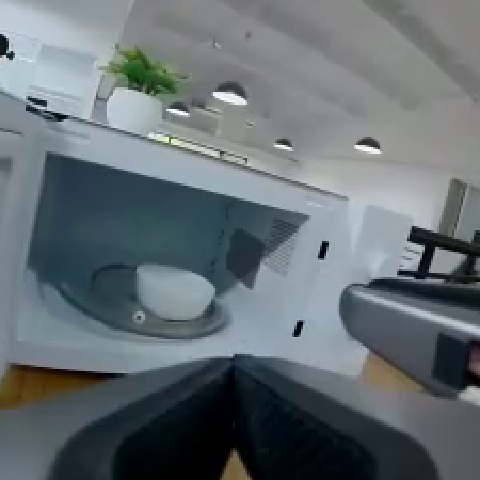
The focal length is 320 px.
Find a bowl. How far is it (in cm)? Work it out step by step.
Pixel: (176, 293)
Edge pixels: (134, 284), (211, 303)
Size in the image = √((211 − 134)² + (303 − 284)²) = 79 px
Physical size ≈ 9.4 cm
Distance from the camera = focal length × physical size / size in the image = 320 × 9.4 / 79 = 38.1 cm
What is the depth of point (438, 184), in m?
5.818
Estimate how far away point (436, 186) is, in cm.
583.2
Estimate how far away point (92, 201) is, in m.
0.499
